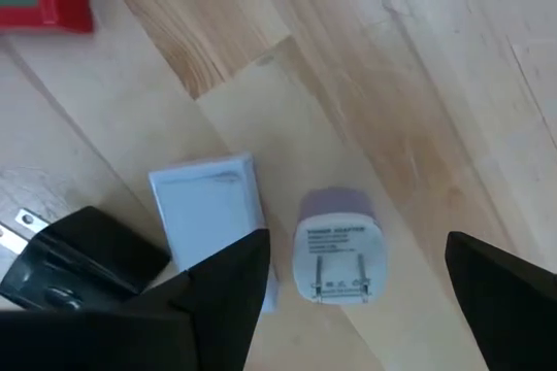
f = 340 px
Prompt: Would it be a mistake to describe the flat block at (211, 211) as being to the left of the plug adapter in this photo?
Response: No.

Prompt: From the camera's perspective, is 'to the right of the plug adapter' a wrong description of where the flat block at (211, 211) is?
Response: Yes.

